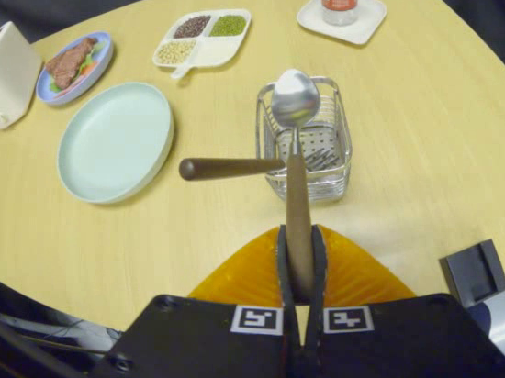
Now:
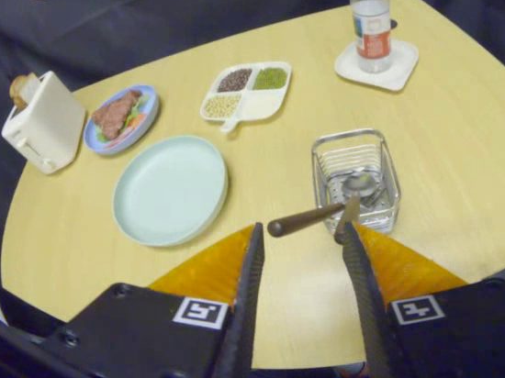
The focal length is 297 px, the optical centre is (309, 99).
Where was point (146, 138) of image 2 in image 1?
[97, 87]
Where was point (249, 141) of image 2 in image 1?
[199, 89]
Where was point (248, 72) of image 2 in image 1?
[206, 19]
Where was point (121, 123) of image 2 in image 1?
[74, 71]
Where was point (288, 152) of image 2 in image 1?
[239, 102]
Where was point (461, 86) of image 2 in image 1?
[427, 47]
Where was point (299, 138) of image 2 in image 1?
[252, 87]
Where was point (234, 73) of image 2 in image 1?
[192, 20]
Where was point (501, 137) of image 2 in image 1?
[467, 102]
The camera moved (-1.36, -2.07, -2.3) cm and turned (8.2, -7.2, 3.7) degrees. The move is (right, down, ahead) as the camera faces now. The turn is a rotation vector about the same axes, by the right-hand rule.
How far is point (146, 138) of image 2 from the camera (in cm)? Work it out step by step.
Match in image 1: (97, 87)
Lens distortion: too large to triangulate
Depth ≈ 49.6 cm
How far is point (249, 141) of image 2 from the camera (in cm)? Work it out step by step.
Match in image 1: (199, 89)
Lens distortion: too large to triangulate
Depth ≈ 43.9 cm
